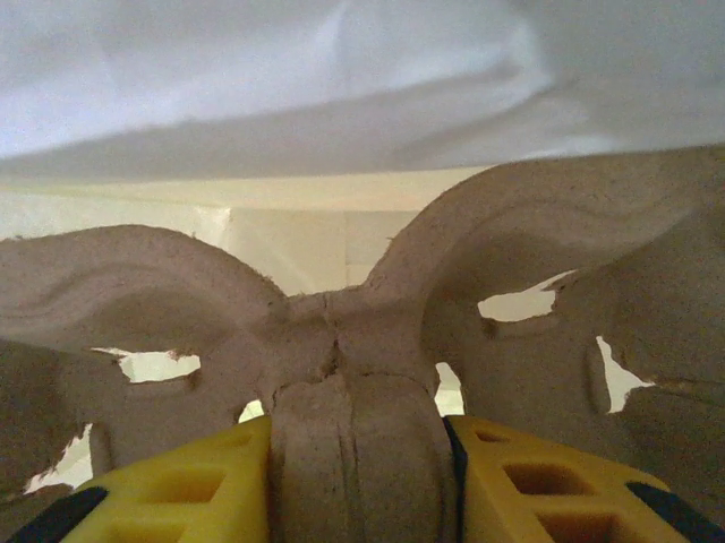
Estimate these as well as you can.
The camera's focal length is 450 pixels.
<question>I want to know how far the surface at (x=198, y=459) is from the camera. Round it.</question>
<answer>About 7 cm</answer>
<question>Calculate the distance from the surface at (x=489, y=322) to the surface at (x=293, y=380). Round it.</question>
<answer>About 5 cm</answer>
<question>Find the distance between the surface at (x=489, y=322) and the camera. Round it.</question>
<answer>About 11 cm</answer>
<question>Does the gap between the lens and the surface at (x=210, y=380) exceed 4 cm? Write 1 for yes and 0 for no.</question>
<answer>1</answer>
